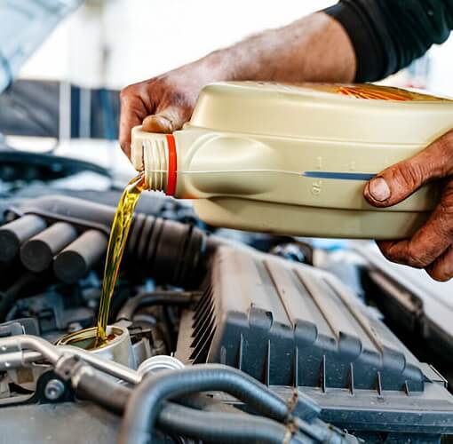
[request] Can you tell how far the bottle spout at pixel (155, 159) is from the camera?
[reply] 81.9 cm
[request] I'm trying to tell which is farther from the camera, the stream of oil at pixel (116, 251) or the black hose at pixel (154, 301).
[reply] The black hose
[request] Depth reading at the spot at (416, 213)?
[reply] 90.5 cm
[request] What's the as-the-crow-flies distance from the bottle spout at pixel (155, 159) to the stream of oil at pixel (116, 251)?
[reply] 12.2 cm
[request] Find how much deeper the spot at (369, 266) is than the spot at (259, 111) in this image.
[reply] 46.3 cm
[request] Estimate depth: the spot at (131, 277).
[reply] 115.3 cm
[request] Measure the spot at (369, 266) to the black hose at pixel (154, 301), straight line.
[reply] 39.9 cm
